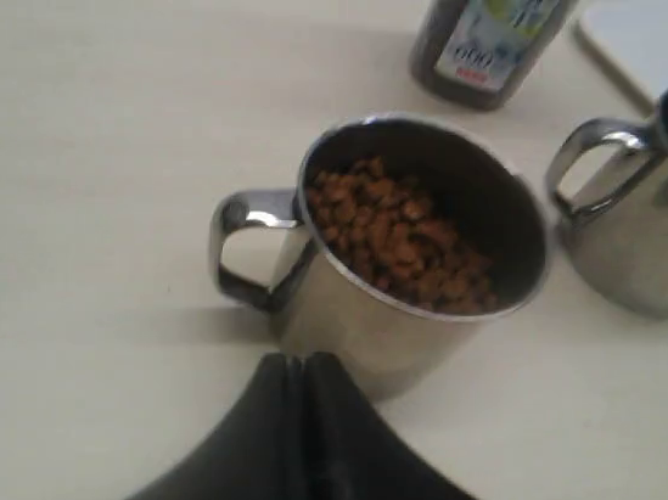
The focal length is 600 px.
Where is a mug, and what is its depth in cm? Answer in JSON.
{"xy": [321, 307], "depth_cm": 18.7}
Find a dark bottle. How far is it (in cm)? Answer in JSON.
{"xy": [477, 48], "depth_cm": 30.9}
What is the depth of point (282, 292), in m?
0.210
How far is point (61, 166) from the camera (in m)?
0.256
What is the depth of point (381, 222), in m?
0.207
